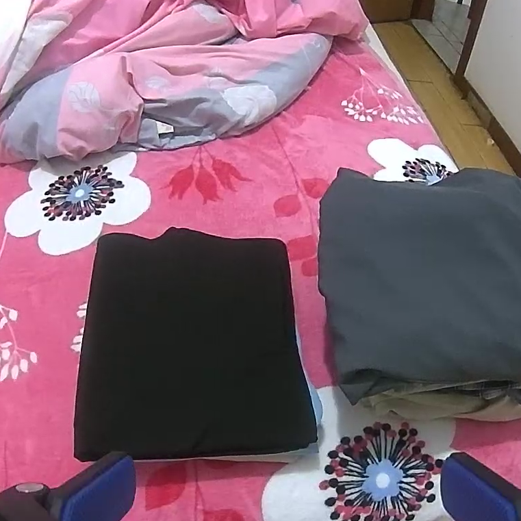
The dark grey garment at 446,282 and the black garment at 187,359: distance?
Approx. 26.6 cm.
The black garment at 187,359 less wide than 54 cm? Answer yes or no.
Yes.
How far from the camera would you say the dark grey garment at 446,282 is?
Approx. 47.0 cm.
